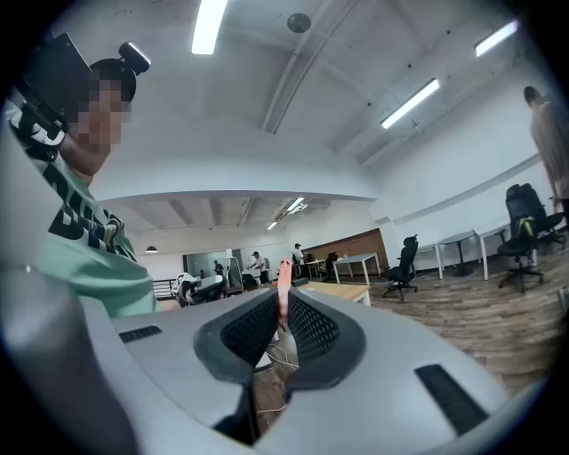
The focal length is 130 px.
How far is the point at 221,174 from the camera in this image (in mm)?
1562

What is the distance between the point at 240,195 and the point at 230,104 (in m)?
1.549

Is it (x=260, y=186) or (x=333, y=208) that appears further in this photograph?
(x=333, y=208)

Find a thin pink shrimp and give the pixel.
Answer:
(284,283)

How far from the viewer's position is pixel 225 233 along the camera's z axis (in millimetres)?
6964

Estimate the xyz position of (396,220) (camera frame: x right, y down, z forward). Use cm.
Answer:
(288.4, -8.0, 288.4)

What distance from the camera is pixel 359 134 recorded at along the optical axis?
2.288 meters

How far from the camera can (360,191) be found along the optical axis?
2779 millimetres

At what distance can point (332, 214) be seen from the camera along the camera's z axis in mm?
4891

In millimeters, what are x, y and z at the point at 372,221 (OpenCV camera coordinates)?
(2592, -65, 3525)

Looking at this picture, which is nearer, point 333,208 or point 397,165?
point 397,165

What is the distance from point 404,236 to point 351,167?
2220 millimetres

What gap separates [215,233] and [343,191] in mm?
6667

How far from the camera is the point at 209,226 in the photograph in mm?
6679

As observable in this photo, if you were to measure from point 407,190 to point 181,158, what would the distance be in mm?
4437

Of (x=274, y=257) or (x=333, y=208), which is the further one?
(x=274, y=257)

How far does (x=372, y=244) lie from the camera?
3.604 meters

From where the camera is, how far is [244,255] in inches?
276.28
